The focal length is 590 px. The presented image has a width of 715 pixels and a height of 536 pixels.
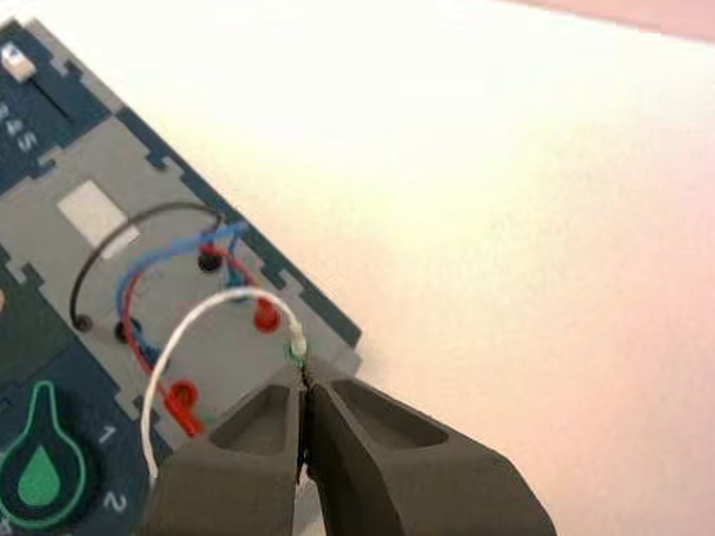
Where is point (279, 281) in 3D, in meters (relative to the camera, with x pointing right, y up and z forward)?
(-0.042, -0.007, 0.308)

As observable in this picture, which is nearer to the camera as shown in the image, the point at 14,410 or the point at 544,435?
the point at 14,410

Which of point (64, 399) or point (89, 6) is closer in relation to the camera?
point (64, 399)

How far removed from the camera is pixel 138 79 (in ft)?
1.481

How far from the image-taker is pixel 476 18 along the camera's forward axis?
510mm

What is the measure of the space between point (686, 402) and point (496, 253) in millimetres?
147

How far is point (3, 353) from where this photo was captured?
27.5 centimetres

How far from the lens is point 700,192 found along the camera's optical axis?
46.5 cm

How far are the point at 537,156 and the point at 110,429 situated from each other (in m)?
0.354

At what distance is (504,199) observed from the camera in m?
0.445

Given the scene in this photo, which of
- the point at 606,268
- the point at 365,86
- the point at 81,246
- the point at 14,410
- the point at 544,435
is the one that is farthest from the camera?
the point at 365,86

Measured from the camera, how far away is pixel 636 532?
0.368 metres

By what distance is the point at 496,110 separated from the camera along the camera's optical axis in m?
0.476

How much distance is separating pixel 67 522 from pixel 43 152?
0.205 m

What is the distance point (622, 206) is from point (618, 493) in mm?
198

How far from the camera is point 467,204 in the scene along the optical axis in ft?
1.443

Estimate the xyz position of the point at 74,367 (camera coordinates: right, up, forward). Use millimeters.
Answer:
(-142, -50, 277)

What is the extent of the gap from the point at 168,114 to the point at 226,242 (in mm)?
183

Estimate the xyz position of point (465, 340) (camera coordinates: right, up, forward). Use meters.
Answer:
(0.068, -0.048, 0.400)

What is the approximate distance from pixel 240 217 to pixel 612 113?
0.317 m

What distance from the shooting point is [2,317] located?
11.10 inches

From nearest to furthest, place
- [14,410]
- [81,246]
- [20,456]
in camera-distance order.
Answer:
[20,456], [14,410], [81,246]
